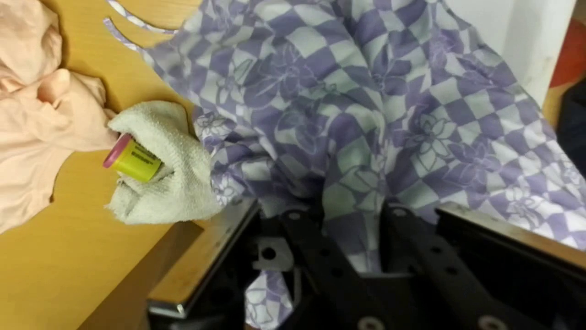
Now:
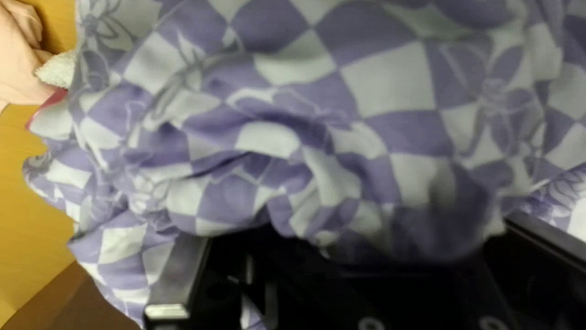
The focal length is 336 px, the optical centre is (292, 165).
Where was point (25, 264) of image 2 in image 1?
[71, 299]
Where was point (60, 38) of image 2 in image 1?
[118, 100]
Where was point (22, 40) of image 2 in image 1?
[96, 105]
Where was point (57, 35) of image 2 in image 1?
[116, 98]
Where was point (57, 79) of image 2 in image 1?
[125, 129]
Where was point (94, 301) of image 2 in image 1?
hidden
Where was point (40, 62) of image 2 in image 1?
[107, 119]
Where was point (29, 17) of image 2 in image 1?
[98, 88]
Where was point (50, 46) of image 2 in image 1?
[110, 107]
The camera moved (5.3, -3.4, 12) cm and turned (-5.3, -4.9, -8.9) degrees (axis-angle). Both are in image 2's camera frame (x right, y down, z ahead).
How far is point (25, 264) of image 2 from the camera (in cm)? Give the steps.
Match in image 1: (71, 299)
Lens distortion: small
Corrected for the turn = (71, 299) rotated by (5.3, 4.9, 8.9) degrees = (101, 228)
Shift in x = 101 − 25 = 76 px
Pixels from centre = 101 − 292 = -191 px
Depth = (focal length × move right − pixels from centre × move ahead) / shift = (336 × 5.3 − (-191) × 12) / 76 = (1780.8 − (-2292)) / 76 = 4072.8 / 76 = 53.6 cm
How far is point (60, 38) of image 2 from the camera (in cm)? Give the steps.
Match in image 1: (118, 100)
Lens distortion: small
Corrected for the turn = (118, 100) rotated by (5.3, 4.9, 8.9) degrees = (163, 46)
Shift in x = 163 − 60 = 103 px
Pixels from centre = 163 − 292 = -129 px
Depth = (focal length × move right − pixels from centre × move ahead) / shift = (336 × 5.3 − (-129) × 12) / 103 = (1780.8 − (-1548)) / 103 = 3328.8 / 103 = 32.3 cm
